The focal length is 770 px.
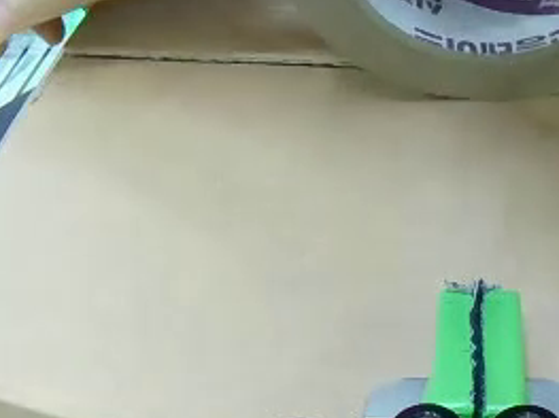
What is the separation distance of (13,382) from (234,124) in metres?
0.097

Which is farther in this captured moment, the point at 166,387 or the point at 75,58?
the point at 75,58

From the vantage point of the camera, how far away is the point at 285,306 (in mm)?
185

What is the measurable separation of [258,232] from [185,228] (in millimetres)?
21

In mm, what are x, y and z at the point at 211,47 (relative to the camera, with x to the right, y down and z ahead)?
(-23, -53, 252)

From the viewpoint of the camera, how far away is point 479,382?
12.2 centimetres

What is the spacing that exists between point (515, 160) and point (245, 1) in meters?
0.119

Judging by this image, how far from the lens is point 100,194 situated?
222 millimetres

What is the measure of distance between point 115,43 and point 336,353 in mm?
147

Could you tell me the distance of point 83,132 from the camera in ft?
0.789

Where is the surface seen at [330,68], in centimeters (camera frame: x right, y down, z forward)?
(1.5, -4.3, 23.3)

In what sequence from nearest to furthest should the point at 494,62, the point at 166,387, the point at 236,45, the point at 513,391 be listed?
1. the point at 513,391
2. the point at 166,387
3. the point at 494,62
4. the point at 236,45

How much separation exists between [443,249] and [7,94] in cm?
61.2

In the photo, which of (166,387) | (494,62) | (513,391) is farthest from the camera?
(494,62)

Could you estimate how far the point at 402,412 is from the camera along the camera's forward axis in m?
0.113

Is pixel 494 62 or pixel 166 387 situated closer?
pixel 166 387

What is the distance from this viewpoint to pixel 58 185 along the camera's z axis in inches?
8.98

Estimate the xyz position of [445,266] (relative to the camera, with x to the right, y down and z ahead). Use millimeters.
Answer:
(39, 14, 180)

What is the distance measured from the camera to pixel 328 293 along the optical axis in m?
0.184

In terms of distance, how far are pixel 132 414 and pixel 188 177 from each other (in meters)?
0.071

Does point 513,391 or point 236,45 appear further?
point 236,45

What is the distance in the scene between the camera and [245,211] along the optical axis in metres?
0.206

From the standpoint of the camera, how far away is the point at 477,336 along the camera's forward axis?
13.0 centimetres
